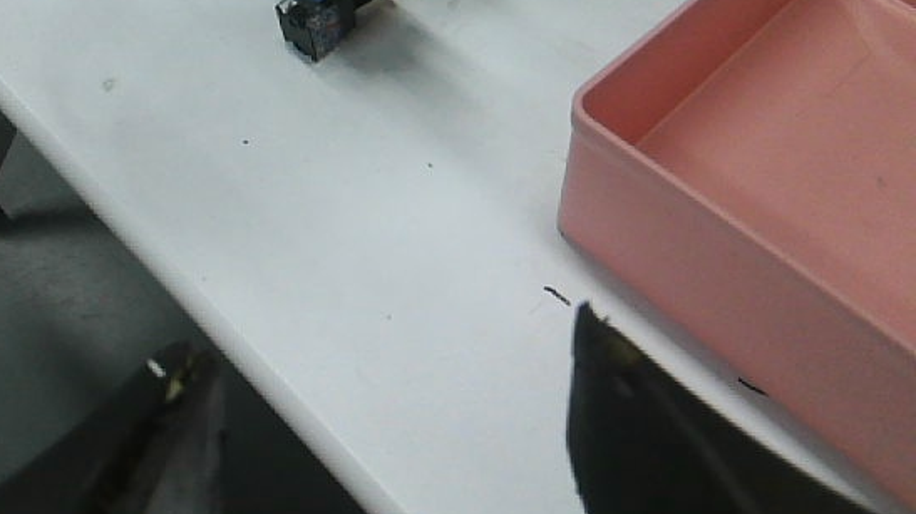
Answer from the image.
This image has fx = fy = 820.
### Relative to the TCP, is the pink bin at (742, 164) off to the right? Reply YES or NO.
YES

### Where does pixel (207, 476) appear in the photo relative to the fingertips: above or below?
below

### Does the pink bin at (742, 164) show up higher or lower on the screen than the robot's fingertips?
higher

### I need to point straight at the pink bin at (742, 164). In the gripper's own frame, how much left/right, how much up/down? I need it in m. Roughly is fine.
right by 0.20 m, then down by 0.09 m

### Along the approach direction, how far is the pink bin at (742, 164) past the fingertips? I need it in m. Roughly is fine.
0.33 m

